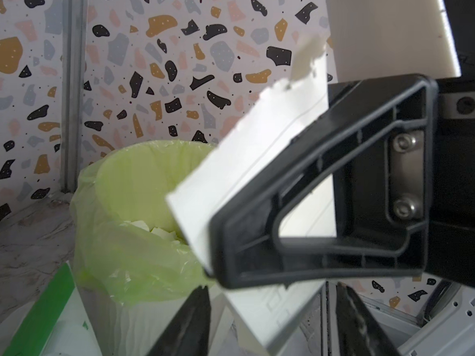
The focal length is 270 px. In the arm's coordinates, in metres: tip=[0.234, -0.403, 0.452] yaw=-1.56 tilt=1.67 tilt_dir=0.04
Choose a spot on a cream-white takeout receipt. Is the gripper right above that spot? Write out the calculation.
Cream-white takeout receipt: at (261, 146)
Spot straight below the gripper: (275, 300)
Gap right in the picture ≈ -0.020 m
Gap up in the picture ≈ -0.014 m, after correcting for the viewing angle (in raw pixels, the point is above the landing spot)
Picture right, in the arm's axes = (cos(yaw), sin(yaw)) = (cos(-1.56), sin(-1.56)) = (0.011, -1.000)
Picture up, in the arm's axes = (-sin(yaw), cos(yaw)) = (1.000, 0.011)
Move = gap right × picture right + gap up × picture up = -0.020 × (0.011, -1.000) + (-0.014) × (1.000, 0.011) = (-0.014, 0.020) m
Target = tip + move = (0.234, -0.403) + (-0.014, 0.020) = (0.220, -0.383) m
Distance to move = √((-0.014)² + 0.020²) = 0.024 m
Lined up (within 0.02 m)? 0.024 ≥ 0.02, so no
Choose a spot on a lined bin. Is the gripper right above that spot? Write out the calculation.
Lined bin: at (128, 187)
Spot straight below the gripper: (275, 300)
Gap right in the picture ≈ -0.191 m
Gap up in the picture ≈ 0.314 m
Picture right, in the arm's axes = (cos(yaw), sin(yaw)) = (cos(-1.56), sin(-1.56)) = (0.011, -1.000)
Picture up, in the arm's axes = (-sin(yaw), cos(yaw)) = (1.000, 0.011)
Move = gap right × picture right + gap up × picture up = -0.191 × (0.011, -1.000) + 0.314 × (1.000, 0.011) = (0.312, 0.194) m
Target = tip + move = (0.234, -0.403) + (0.312, 0.194) = (0.546, -0.209) m
Distance to move = √(0.312² + 0.194²) = 0.367 m
Lined up (within 0.02 m)? 0.367 ≥ 0.02, so no
